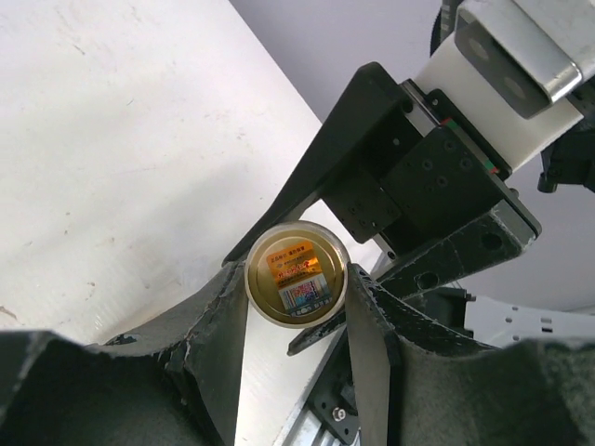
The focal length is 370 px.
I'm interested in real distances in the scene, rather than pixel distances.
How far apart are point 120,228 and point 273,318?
0.237 m

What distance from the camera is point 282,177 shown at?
0.485 metres

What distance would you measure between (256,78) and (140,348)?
529 mm

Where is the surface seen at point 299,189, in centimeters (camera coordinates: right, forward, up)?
(0.1, 17.7, 1.8)

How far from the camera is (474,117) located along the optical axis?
15.2 cm

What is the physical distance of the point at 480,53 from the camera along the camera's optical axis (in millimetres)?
123

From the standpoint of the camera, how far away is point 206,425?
0.278ft

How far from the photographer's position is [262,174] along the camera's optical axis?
1.522 feet

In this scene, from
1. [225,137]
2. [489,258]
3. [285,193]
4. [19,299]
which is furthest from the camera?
[225,137]

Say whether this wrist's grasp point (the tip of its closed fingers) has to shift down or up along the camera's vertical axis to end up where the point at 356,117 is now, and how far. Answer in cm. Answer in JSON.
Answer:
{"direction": "up", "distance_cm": 6.6}

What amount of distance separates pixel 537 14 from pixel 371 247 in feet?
1.525

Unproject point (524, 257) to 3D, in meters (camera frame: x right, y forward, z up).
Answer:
(0.378, 0.601, -0.052)

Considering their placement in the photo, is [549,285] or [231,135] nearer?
[231,135]

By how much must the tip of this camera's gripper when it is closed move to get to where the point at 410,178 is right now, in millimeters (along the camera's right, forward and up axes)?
(54, 25, 41)

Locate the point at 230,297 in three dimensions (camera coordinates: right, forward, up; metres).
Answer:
(-0.020, 0.107, -0.021)

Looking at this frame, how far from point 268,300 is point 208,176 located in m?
0.296

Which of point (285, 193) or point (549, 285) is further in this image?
point (549, 285)

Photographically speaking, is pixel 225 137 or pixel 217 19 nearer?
pixel 225 137

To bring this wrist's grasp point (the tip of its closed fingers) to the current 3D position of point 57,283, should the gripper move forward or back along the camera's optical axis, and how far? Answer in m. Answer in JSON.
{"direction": "forward", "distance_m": 0.124}

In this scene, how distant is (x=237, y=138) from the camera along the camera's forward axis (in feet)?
1.505

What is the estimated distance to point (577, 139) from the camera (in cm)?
18.6

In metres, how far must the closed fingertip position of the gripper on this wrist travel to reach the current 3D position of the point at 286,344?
0.261

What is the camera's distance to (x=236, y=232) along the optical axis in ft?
1.319

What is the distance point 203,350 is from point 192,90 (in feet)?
1.388

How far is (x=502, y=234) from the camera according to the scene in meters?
0.140

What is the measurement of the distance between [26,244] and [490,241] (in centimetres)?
30.8

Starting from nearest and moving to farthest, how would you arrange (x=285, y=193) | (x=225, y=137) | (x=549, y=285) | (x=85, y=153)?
(x=285, y=193) < (x=85, y=153) < (x=225, y=137) < (x=549, y=285)
